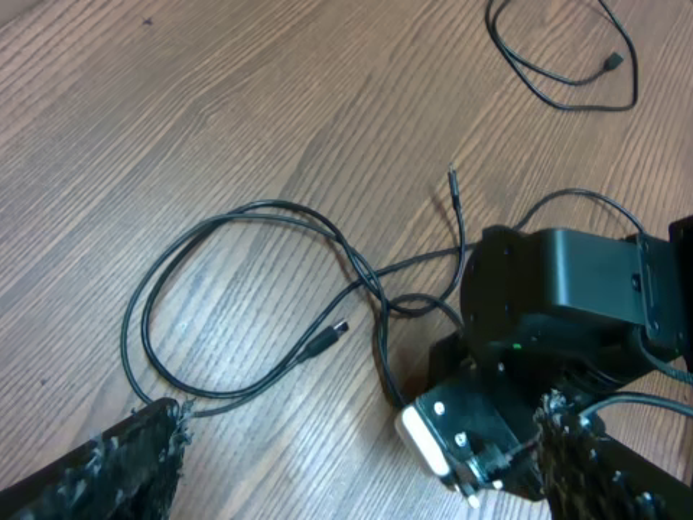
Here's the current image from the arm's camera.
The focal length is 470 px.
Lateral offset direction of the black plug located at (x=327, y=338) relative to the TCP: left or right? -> Left.
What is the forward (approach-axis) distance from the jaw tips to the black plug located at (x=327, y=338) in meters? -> About 0.247 m.
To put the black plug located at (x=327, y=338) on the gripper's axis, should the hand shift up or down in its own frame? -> Down.
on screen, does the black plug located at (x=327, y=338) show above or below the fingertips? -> Above.
